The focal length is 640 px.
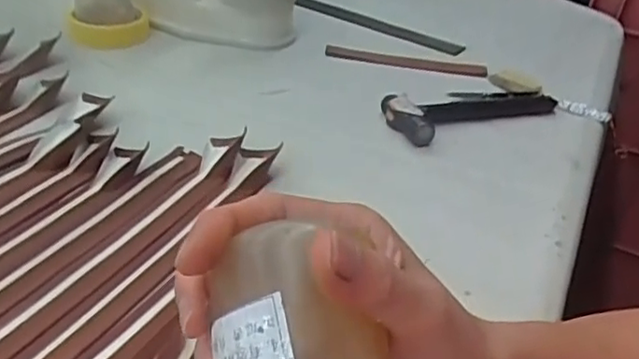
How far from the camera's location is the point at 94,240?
0.44m

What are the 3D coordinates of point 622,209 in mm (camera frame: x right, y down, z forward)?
(588, 59, 1239)

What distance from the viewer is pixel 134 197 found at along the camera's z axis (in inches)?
19.24

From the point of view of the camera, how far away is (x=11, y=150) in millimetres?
525

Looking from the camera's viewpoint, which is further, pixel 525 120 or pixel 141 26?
pixel 141 26

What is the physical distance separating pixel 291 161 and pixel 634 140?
86.3 centimetres

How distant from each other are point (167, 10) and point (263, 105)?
0.21m

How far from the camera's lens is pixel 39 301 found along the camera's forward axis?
398mm

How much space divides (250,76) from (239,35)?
0.182ft

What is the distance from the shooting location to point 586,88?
3.956ft

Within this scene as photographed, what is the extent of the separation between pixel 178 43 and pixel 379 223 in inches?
22.30

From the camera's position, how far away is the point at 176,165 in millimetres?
535

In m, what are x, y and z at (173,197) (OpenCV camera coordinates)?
(-0.115, 0.014, 0.503)

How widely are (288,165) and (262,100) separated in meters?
0.17

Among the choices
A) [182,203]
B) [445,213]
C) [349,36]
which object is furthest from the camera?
[349,36]

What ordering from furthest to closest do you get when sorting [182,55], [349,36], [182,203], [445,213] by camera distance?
1. [349,36]
2. [182,55]
3. [445,213]
4. [182,203]

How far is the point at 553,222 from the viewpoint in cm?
52.6

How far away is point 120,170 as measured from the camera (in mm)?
509

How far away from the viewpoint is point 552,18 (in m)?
1.13

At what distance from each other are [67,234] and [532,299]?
33.1 centimetres

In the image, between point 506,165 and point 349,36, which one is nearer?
point 506,165

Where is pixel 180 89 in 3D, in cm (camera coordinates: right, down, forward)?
(-15.5, -10.1, 71.6)

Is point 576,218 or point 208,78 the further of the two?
point 208,78
